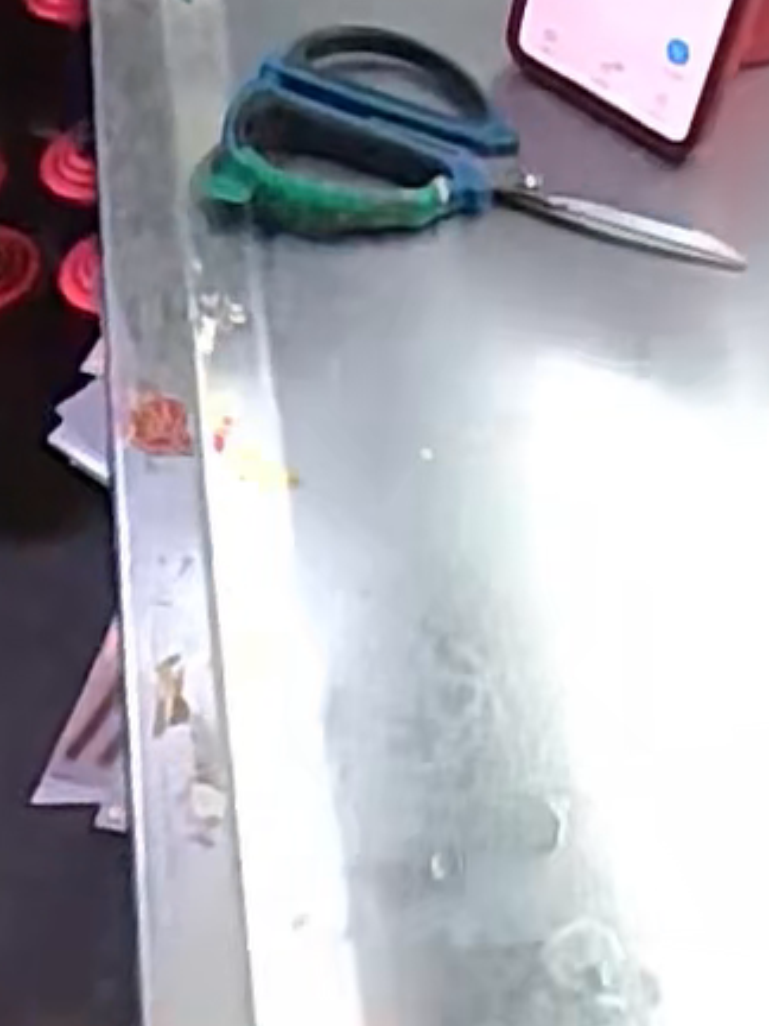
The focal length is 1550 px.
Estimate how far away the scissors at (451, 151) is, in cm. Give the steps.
Opposite edges: (199, 199), (727, 243)
Physical size across the line of sight: about 17.1 cm
Size in pixels = sqrt((727 - 199)^2 + (243 - 199)^2) = 530 px
Depth = focal length * physical size / size in pixels = 1550 * 17.1 / 530 = 50.0 cm
